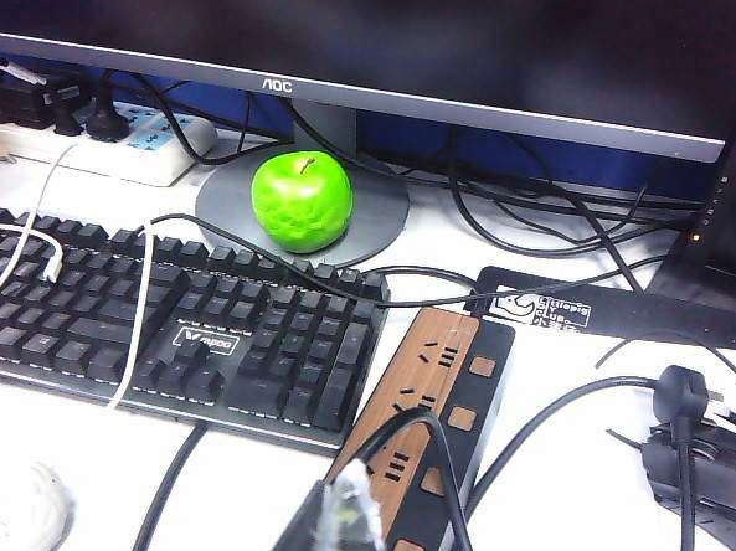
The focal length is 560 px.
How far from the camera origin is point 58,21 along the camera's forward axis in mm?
446

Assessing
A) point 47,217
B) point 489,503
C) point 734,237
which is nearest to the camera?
point 489,503

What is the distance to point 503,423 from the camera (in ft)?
1.18

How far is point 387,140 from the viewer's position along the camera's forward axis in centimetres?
60.3

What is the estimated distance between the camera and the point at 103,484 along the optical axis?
332mm

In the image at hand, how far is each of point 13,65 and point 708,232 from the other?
60.7cm

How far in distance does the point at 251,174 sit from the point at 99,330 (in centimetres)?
23.4

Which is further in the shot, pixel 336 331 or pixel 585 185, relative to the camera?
pixel 585 185

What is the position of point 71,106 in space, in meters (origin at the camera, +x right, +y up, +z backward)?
(-0.304, 0.174, -0.588)

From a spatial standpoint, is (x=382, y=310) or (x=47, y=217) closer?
(x=382, y=310)

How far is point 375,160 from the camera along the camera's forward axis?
582 mm

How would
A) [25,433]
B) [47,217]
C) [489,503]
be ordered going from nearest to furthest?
[489,503], [25,433], [47,217]

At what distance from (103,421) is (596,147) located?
0.48 metres

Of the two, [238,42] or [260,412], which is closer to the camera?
[260,412]

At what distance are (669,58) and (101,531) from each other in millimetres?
422

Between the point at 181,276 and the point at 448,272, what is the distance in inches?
8.16

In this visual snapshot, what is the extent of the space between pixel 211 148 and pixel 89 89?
0.446ft

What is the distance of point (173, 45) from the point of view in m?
0.43

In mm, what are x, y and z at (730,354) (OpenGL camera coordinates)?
(256, -56, -395)

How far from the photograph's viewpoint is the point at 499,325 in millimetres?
380

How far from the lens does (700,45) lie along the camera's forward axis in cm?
32.4

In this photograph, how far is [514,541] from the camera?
30.5cm

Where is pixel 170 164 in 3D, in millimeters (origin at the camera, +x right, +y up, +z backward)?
(-190, 107, -550)
